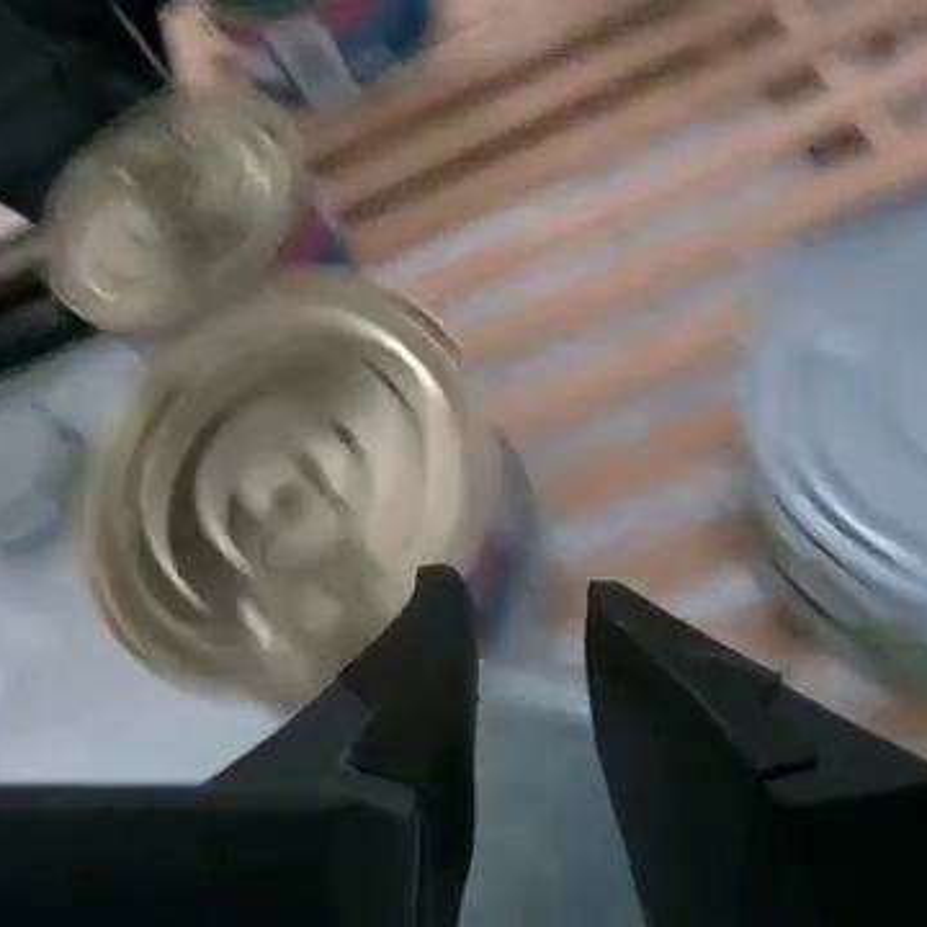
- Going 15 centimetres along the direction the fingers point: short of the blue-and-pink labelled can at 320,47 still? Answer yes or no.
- Yes.
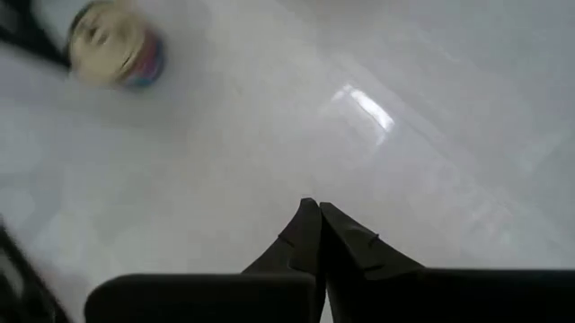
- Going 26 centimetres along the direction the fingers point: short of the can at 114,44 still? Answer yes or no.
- No.
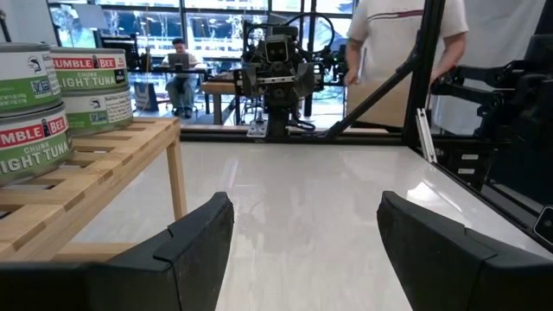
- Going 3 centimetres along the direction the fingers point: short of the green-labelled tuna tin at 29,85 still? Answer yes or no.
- Yes.
